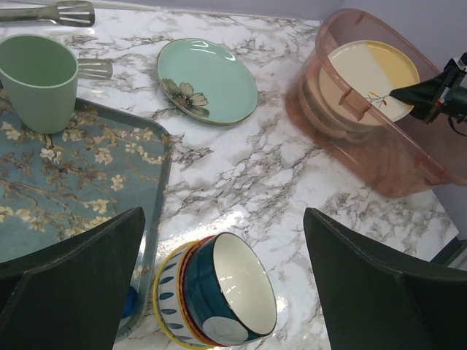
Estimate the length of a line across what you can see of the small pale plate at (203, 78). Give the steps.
Physical size ≈ 19.7 cm
Edge pixels: (164, 46), (247, 115)
Apparent size = √((247 - 164)² + (115 - 46)²) = 108 px
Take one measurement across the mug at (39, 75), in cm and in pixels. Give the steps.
Physical size ≈ 11.7 cm
Edge pixels: (39, 36), (39, 133)
Apparent size = 133 - 36 = 97 px
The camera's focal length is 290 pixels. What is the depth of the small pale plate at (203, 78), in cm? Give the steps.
Depth = focal length · physical size / apparent size = 290 · 19.7 / 108 = 52.9 cm
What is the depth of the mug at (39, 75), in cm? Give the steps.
Depth = focal length · physical size / apparent size = 290 · 11.7 / 97 = 35.0 cm
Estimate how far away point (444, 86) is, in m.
0.55
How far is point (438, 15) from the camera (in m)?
0.68
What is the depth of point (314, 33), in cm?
81.0
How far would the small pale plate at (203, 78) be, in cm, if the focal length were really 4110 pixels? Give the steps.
Depth = focal length · physical size / apparent size = 4110 · 19.7 / 108 = 749.7 cm
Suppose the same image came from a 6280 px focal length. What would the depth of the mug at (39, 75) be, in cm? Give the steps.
Depth = focal length · physical size / apparent size = 6280 · 11.7 / 97 = 757.5 cm
